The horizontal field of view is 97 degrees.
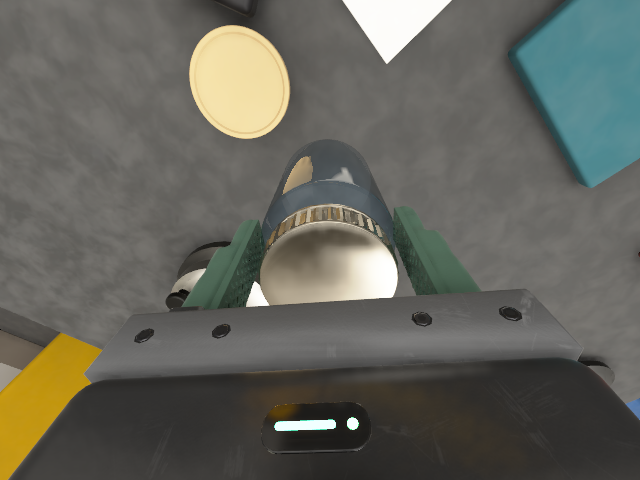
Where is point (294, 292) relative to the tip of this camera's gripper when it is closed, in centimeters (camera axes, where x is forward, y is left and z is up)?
(-3.1, 1.6, -3.1)

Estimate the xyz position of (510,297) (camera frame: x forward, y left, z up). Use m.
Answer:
(0.072, -0.049, -0.015)

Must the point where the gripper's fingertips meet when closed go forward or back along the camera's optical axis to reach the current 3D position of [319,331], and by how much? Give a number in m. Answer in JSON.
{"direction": "back", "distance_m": 0.095}

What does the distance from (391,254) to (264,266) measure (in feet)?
0.183

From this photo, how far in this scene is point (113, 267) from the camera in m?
0.531

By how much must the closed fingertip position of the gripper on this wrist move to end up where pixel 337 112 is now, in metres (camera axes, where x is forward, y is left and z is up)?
(0.226, -0.020, 0.169)

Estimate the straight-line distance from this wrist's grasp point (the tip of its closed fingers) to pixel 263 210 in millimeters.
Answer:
321

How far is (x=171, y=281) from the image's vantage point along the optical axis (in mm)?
547

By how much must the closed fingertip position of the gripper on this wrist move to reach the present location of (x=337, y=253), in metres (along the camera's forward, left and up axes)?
(-0.042, -0.004, -0.012)

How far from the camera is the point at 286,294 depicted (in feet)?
0.438

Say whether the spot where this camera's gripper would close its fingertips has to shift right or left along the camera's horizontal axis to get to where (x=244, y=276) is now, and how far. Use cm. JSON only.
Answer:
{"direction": "left", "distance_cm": 3.8}

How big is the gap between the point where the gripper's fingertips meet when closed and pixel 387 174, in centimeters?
30.2

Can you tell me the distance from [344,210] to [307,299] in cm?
4.6

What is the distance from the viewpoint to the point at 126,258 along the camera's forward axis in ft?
1.708

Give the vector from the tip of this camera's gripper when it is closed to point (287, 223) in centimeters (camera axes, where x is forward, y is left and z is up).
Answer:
(-4.0, 1.8, 0.1)

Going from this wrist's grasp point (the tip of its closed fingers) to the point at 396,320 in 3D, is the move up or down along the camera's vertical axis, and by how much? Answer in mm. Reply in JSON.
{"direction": "down", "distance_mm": 26}

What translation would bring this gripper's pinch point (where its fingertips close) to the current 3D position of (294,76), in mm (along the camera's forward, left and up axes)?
(205, 37, 207)

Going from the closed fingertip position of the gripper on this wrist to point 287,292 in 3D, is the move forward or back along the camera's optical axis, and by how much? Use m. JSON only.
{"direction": "back", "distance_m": 0.031}

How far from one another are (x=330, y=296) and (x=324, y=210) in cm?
4.1

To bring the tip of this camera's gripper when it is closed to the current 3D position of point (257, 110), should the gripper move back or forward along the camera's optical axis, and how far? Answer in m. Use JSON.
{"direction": "forward", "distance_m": 0.145}
